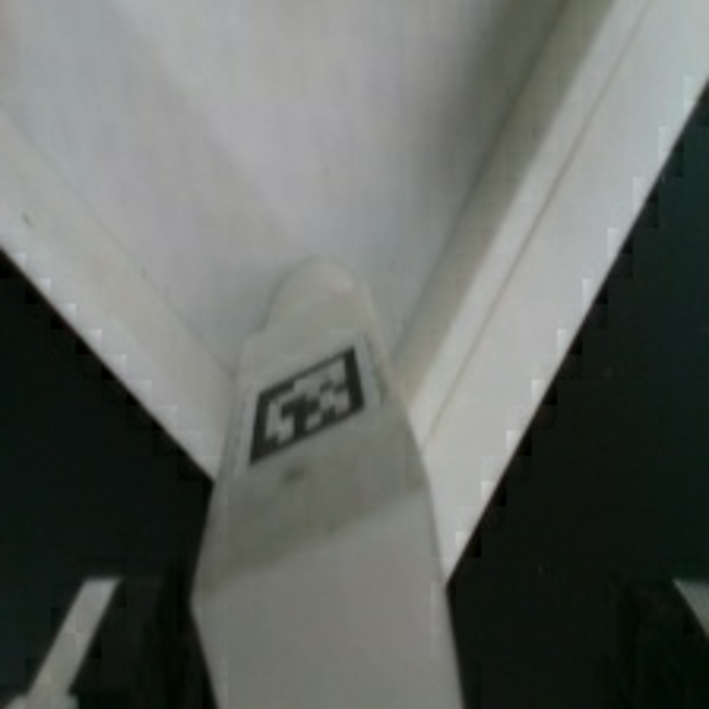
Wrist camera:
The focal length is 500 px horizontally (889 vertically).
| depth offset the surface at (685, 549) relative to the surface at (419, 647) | 0.120 m. |
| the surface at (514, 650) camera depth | 0.186 m. |
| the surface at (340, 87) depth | 0.141 m. |
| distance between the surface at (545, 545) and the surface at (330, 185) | 0.106 m. |
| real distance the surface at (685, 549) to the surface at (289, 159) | 0.167 m. |
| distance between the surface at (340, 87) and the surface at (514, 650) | 0.130 m. |
